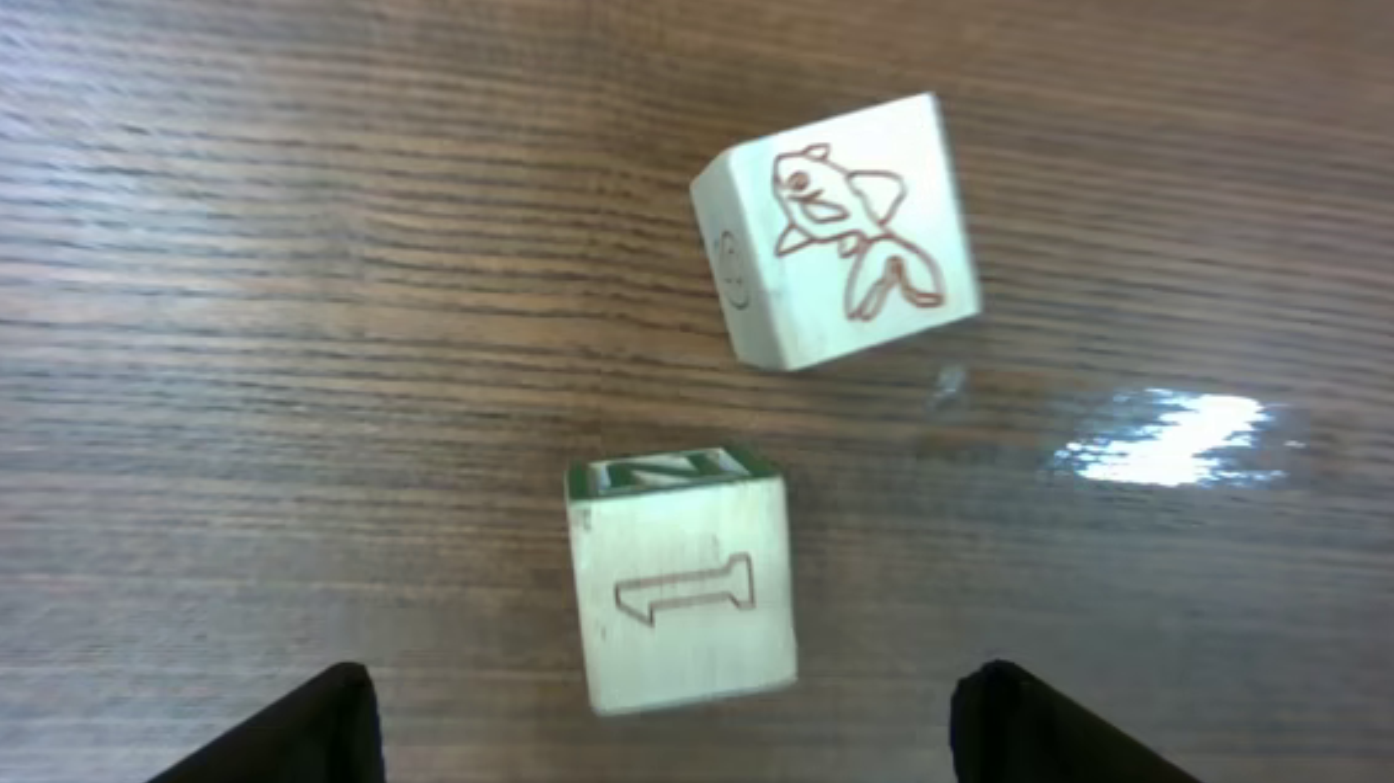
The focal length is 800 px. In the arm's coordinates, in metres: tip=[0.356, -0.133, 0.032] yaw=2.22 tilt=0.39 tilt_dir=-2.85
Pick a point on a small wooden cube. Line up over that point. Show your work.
Small wooden cube: at (676, 515)
Going straight down, the gripper lands at: (660, 659)
Offset right in the picture ≈ 0.002 m
Offset up in the picture ≈ 0.020 m
Picture right, in the arm's axes = (cos(yaw), sin(yaw)) = (cos(2.22), sin(2.22)) = (-0.605, 0.797)
Picture up, in the arm's axes = (-sin(yaw), cos(yaw)) = (-0.797, -0.605)
Move = offset right · picture right + offset up · picture up = 0.002 · (-0.605, 0.797) + 0.020 · (-0.797, -0.605) = (-0.017, -0.011) m
Goal = tip + move = (0.356, -0.133) + (-0.017, -0.011) = (0.339, -0.144) m
Distance to move = √((-0.017)² + (-0.011)²) = 0.02025 m
Lined up to begin with (within 0.02 m)? 0.02025 ≥ 0.02, so no
